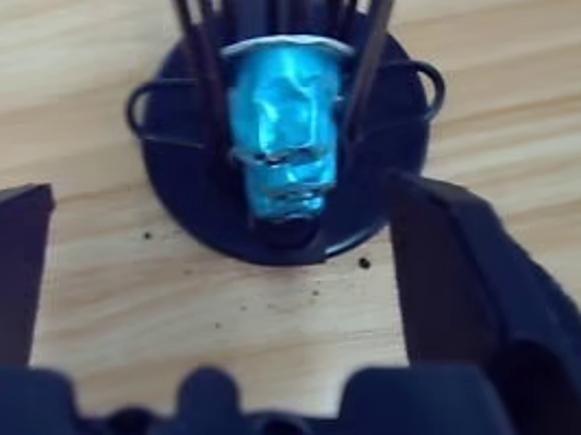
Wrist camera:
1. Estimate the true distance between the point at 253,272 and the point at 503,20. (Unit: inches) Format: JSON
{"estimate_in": 5.6}
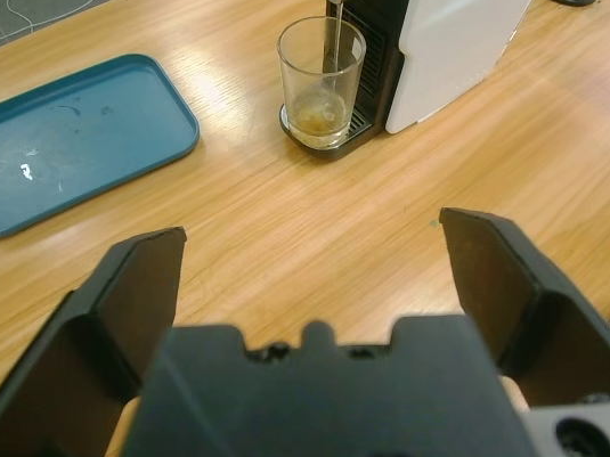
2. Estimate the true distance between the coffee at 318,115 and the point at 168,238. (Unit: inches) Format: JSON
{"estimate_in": 9.2}
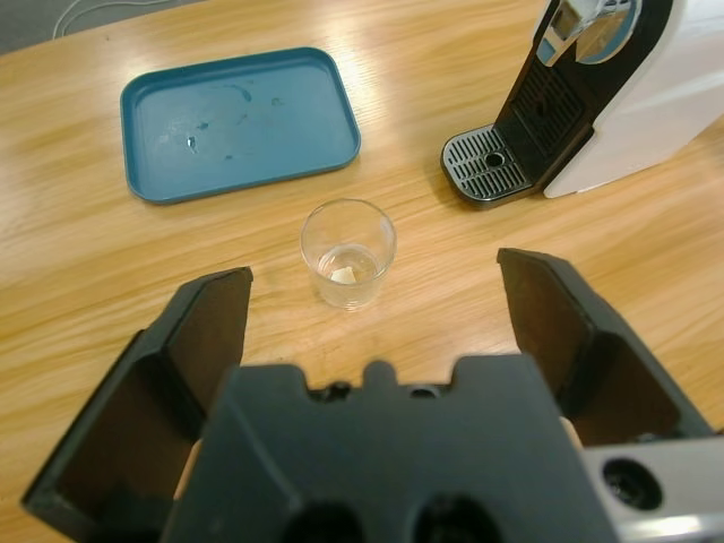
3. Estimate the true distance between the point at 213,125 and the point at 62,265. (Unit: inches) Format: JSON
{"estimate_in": 8.0}
